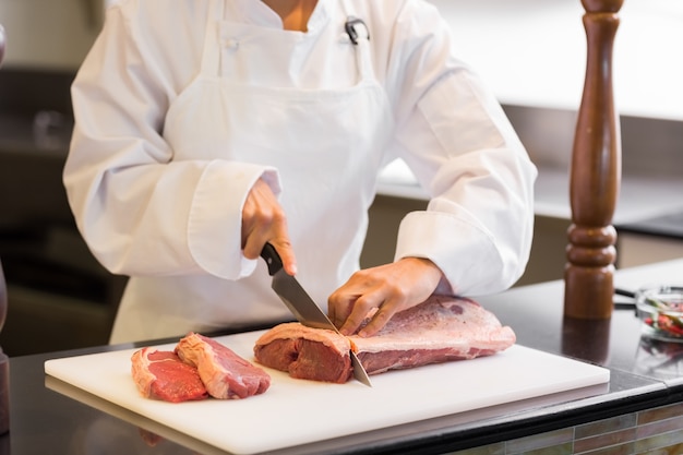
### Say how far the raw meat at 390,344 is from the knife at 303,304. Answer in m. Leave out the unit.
0.15

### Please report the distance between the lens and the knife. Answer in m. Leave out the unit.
2.30

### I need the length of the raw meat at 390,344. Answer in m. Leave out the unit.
0.34

